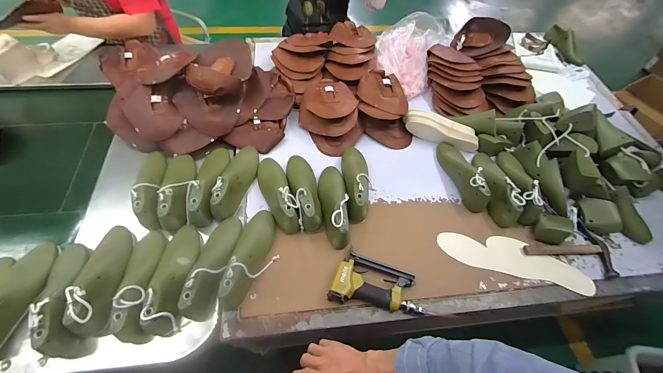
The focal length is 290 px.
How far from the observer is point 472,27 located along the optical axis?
1.26 metres

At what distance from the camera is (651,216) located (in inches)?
31.87

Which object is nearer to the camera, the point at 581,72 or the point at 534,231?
the point at 534,231

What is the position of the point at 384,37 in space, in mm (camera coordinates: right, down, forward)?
(224, -627, 1220)

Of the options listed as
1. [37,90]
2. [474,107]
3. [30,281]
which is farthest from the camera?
[37,90]

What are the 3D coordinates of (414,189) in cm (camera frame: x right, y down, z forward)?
(26.0, 0.8, 91.2)

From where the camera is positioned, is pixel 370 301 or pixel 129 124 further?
pixel 129 124

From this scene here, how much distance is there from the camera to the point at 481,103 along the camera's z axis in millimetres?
1075

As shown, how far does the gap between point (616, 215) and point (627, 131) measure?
0.49m

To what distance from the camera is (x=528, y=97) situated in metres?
1.07

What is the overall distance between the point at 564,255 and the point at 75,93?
1.83 m

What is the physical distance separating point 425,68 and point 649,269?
905 mm

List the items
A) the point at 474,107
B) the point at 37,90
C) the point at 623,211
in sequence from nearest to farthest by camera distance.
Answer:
the point at 623,211 < the point at 474,107 < the point at 37,90

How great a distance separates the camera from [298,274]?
2.513ft

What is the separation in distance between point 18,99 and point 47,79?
0.714 feet

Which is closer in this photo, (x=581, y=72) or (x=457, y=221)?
(x=457, y=221)

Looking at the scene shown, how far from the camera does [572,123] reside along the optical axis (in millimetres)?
897

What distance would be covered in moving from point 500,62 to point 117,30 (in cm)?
150.9

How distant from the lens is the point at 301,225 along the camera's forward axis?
2.596 feet

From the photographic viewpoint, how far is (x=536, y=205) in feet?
2.56

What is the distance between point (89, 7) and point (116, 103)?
57.4 cm

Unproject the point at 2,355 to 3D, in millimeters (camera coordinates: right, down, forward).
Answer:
(-738, 379, 651)

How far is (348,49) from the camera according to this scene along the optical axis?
1.14 meters
